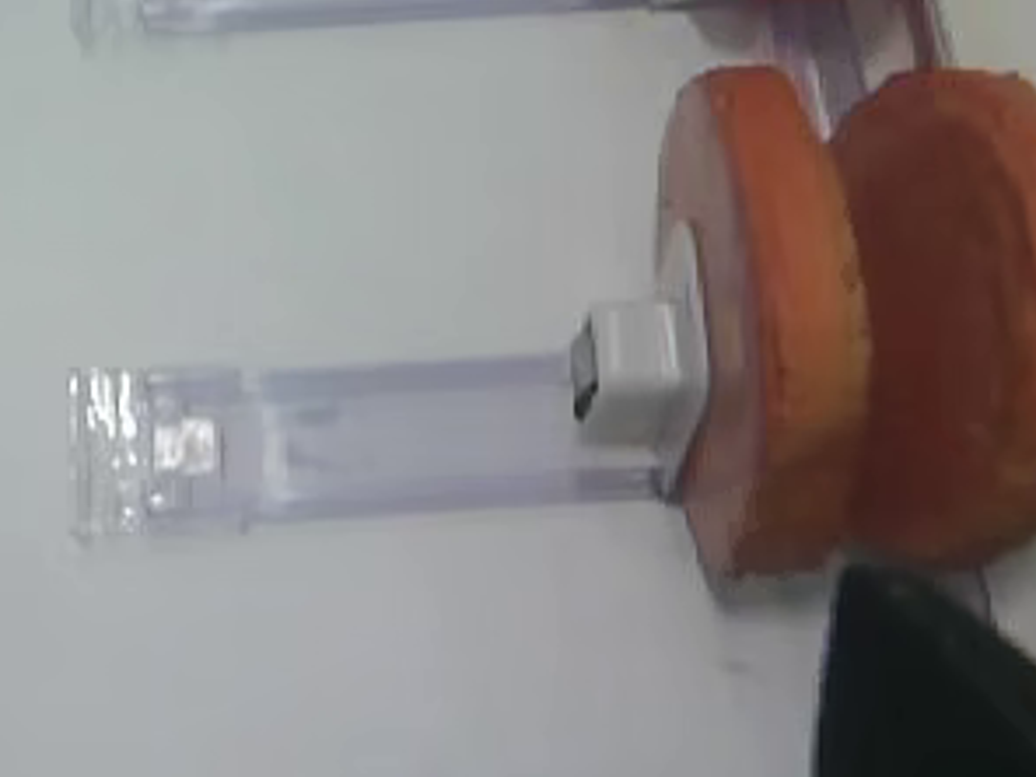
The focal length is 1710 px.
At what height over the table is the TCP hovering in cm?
Around 23.0 cm
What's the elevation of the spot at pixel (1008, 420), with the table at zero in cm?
Around 8.1 cm
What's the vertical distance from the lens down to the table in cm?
Around 35.0 cm
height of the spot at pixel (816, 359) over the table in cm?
Around 9.5 cm
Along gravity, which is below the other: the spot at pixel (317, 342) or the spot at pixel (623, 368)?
The spot at pixel (317, 342)
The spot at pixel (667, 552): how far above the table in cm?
Around 0.0 cm
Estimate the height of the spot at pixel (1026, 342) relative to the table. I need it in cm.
Around 9.1 cm
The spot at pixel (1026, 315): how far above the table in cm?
Around 9.3 cm
